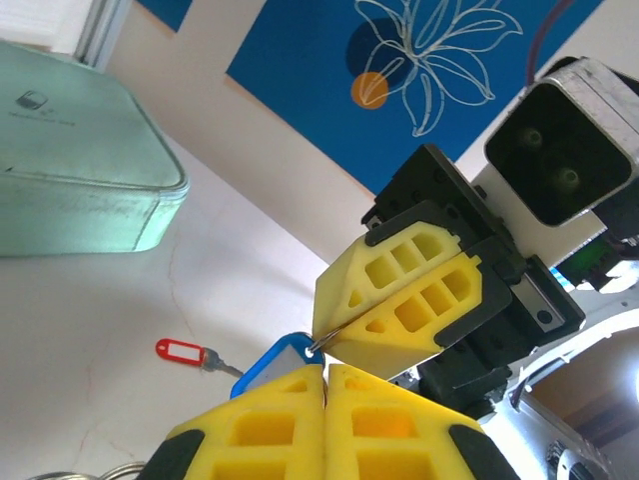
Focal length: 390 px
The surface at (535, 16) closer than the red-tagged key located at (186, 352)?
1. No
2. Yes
1

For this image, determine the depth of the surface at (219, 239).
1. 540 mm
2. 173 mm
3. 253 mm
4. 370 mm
1

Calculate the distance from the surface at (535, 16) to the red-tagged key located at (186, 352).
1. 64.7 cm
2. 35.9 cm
1

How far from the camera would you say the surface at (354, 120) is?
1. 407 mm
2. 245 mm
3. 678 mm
3

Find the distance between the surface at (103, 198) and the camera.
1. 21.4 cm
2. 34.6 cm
2

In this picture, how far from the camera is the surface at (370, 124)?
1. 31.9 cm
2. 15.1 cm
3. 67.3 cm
3

